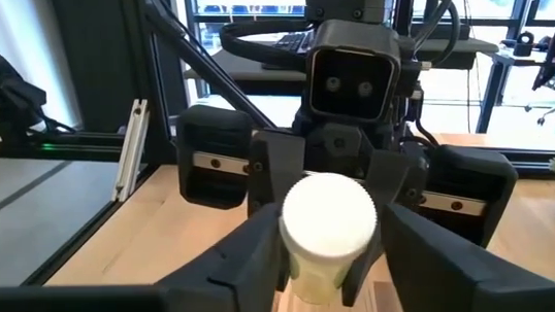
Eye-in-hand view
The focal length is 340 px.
Give me the depth of the spot at pixel [109, 78]. (Unit: centimeters) A rough figure will do.
250cm.
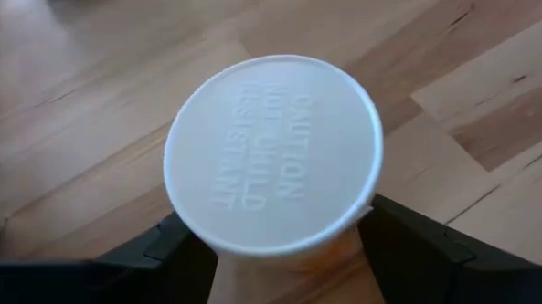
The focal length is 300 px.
Give me the depth of the spot at pixel [433, 106]. (Unit: centimeters) A rough figure will do.
13cm.
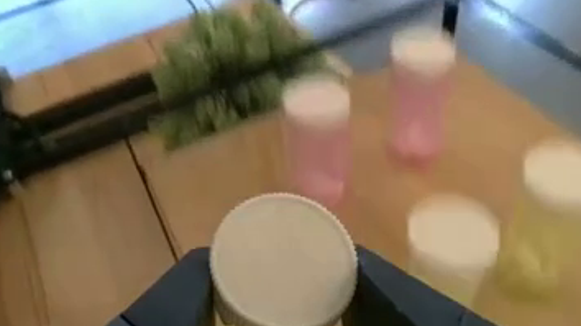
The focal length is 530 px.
Give me the depth of the spot at pixel [25, 54]. (Unit: centimeters) A rough figure will do.
223cm.
